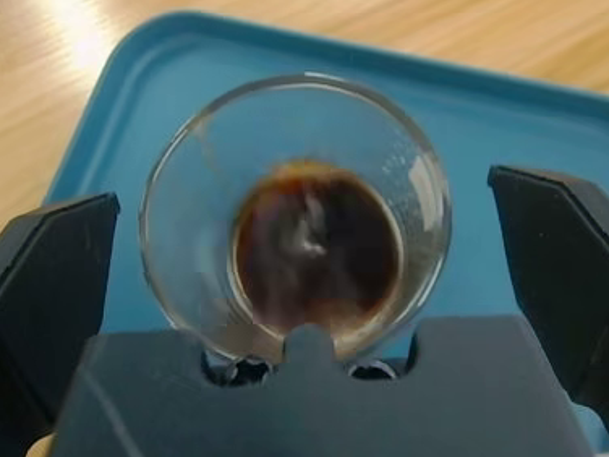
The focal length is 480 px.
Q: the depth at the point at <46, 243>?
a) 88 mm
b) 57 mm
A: a
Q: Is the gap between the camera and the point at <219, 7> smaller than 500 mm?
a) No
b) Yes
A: b
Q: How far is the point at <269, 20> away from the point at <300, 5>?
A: 16 mm
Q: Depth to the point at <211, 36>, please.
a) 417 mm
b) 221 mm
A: b
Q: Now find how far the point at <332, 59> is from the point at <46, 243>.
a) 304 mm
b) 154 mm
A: b
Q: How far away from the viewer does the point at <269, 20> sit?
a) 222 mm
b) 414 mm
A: a
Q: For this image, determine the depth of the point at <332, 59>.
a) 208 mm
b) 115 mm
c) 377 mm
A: a
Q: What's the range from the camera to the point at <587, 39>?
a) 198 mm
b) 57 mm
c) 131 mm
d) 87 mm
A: a
